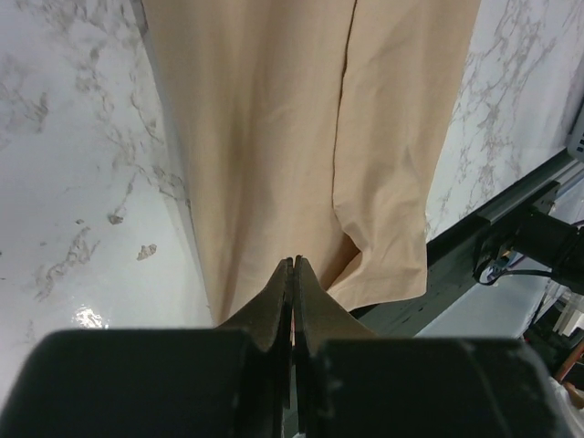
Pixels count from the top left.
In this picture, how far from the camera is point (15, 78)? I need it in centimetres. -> 12.2
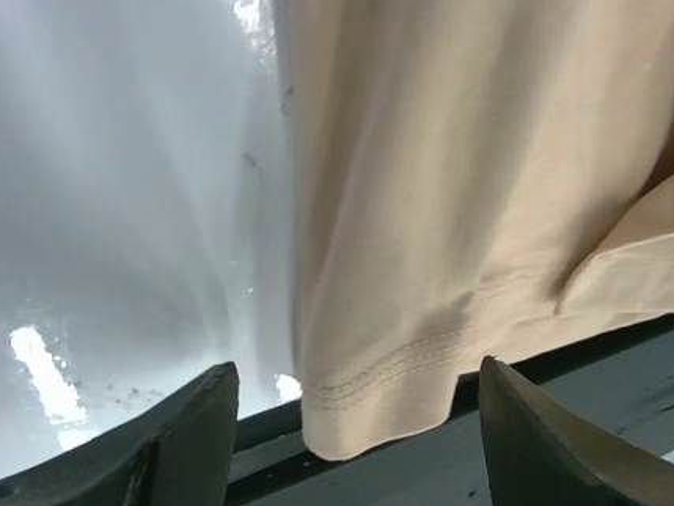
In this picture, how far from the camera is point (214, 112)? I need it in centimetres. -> 12.4
